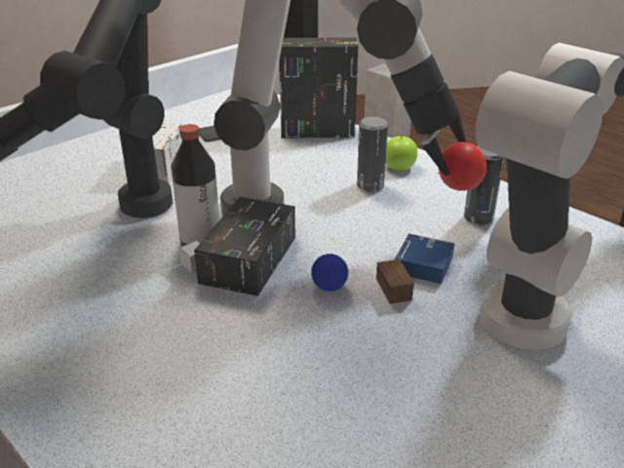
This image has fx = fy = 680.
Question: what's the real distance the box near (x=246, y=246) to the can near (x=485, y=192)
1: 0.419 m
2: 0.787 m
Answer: 1: 0.419 m

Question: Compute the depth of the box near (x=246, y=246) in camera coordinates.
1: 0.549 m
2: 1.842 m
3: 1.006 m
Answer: 3: 1.006 m

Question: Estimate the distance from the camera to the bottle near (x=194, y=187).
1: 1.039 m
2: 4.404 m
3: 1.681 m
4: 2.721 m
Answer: 1: 1.039 m

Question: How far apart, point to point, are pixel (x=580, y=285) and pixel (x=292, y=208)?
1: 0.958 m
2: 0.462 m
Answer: 2: 0.462 m

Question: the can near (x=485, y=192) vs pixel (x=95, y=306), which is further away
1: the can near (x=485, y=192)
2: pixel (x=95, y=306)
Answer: 1: the can near (x=485, y=192)

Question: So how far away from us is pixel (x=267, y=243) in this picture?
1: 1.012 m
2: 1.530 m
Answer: 1: 1.012 m

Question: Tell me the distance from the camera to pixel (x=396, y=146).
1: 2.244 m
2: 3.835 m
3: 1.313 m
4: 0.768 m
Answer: 3: 1.313 m

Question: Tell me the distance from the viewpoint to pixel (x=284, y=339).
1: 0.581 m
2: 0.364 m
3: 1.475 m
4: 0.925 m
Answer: 4: 0.925 m

